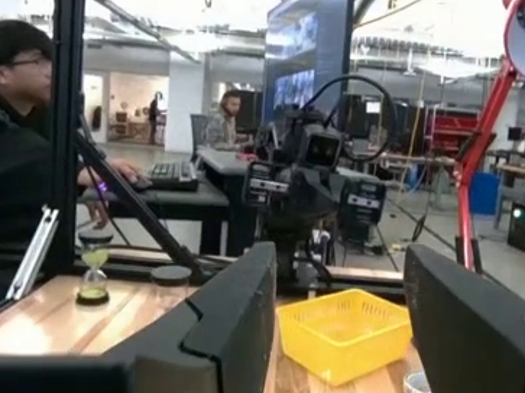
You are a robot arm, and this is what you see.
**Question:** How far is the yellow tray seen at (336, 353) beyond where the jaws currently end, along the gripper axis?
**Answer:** approx. 30.9 cm

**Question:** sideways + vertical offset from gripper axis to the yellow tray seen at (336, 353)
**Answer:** right 3.0 cm; down 29.1 cm

